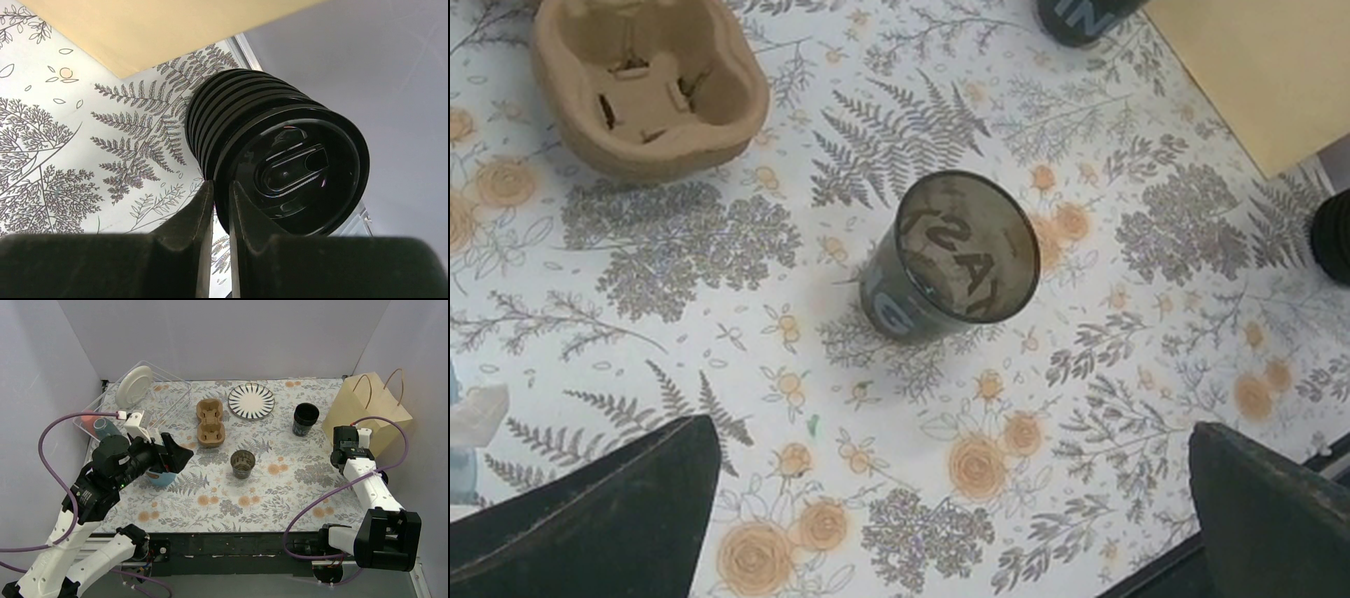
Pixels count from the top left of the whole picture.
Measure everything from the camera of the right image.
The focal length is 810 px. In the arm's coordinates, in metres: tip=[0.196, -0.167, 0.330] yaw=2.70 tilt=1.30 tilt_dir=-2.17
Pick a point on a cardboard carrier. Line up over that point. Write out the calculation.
Cardboard carrier: pixel (604, 13)
Where the gripper would land: (651, 576)
Error right in the picture ≈ -0.074 m
Error up in the picture ≈ 0.271 m
Picture right, in the arm's axes = (cos(yaw), sin(yaw)) = (cos(2.70), sin(2.70)) = (-0.904, 0.427)
Picture up, in the arm's axes = (-sin(yaw), cos(yaw)) = (-0.427, -0.904)
Move = error right * picture right + error up * picture up = -0.074 * (-0.904, 0.427) + 0.271 * (-0.427, -0.904) = (-0.049, -0.277) m
New position = tip + move = (0.196, -0.167) + (-0.049, -0.277) = (0.147, -0.444) m
Distance to move = sqrt((-0.049)^2 + (-0.277)^2) = 0.281 m
Lined up already (within 0.02 m)? 0.281 >= 0.02, so no
